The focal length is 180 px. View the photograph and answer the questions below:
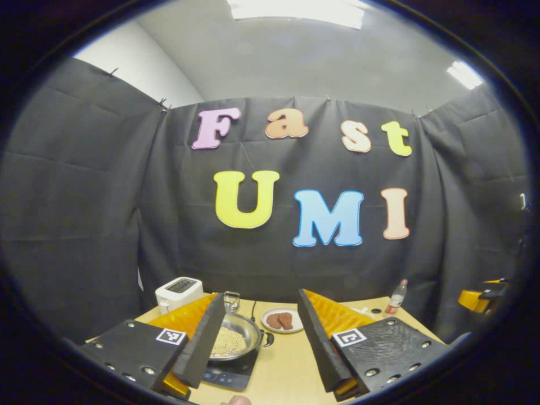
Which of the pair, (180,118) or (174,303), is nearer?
(174,303)

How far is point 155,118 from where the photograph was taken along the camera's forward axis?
1039mm

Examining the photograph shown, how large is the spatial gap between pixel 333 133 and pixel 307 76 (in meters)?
1.462

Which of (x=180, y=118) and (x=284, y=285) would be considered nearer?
(x=284, y=285)

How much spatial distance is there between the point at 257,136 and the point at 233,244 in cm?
70.7

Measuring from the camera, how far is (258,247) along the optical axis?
35.93 inches

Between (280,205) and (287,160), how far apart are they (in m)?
0.282

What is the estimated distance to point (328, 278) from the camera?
2.856 ft

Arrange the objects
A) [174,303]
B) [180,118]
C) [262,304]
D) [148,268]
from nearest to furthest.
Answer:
[174,303] < [262,304] < [148,268] < [180,118]

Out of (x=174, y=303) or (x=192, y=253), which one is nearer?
(x=174, y=303)

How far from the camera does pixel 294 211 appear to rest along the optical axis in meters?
0.922

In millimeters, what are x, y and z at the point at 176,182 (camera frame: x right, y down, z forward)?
(-563, -141, 981)

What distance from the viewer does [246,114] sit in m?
1.008

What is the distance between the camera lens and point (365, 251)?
2.865ft

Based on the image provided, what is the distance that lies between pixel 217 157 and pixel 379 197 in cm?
97.0

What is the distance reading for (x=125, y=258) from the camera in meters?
0.754

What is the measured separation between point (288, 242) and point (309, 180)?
1.264 ft

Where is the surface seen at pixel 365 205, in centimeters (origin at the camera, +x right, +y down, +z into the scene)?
(53.1, 1.3, 90.2)

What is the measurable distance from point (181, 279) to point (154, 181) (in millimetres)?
722

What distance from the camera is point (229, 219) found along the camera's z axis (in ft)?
3.060

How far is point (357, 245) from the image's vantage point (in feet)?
2.888

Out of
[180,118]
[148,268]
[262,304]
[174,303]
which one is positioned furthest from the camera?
[180,118]

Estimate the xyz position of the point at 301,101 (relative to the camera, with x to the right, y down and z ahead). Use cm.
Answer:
(21.3, -75.7, 100.2)
